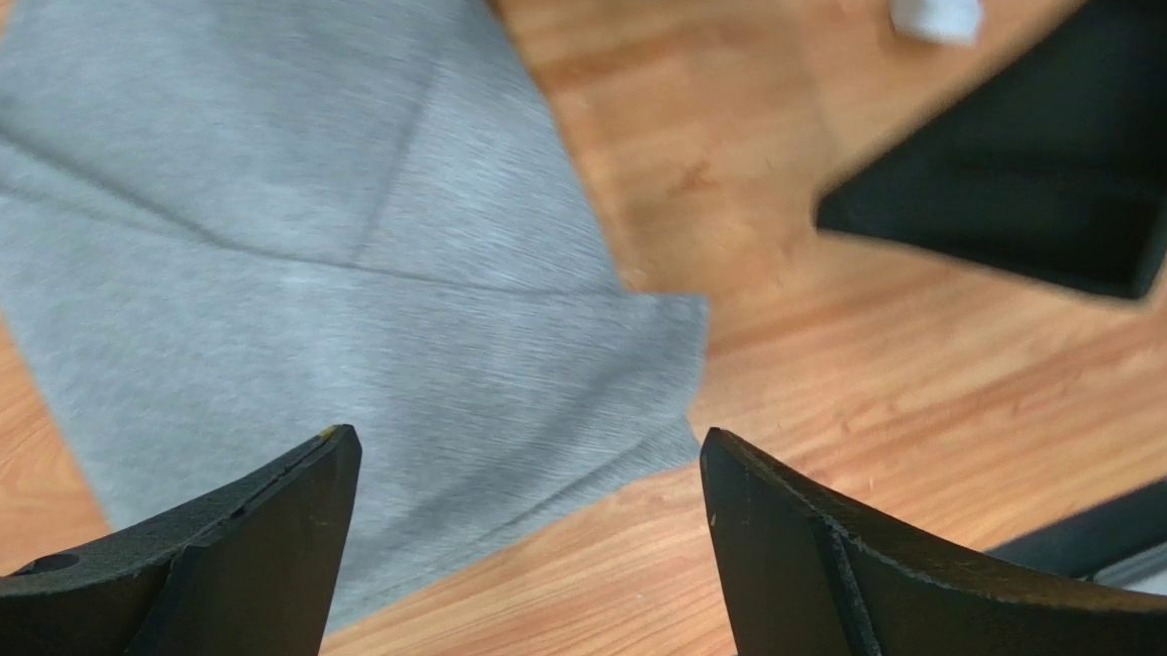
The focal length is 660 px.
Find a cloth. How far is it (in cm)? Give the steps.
Pixel: (261, 189)
Edges: (36, 384), (553, 130)
Apparent size = √((553 - 36)² + (384 - 130)²) = 576 px
Real size ≈ 24.0 cm
Depth = focal length × real size / apparent size = 660 × 24.0 / 576 = 27.5 cm
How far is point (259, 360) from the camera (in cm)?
27.1
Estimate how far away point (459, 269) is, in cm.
28.1
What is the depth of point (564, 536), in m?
0.28
